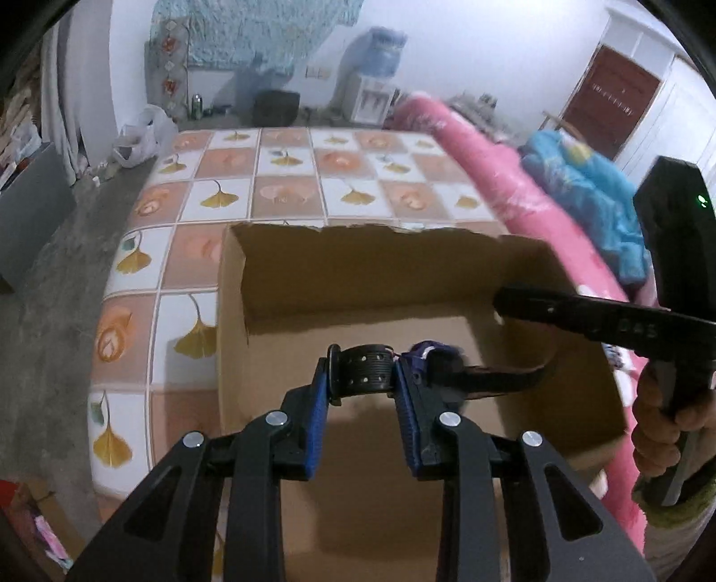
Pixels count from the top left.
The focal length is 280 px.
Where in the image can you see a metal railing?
Not in this picture
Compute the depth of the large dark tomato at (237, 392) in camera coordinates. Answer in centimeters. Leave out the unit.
Not in the image
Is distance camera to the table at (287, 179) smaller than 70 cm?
Yes
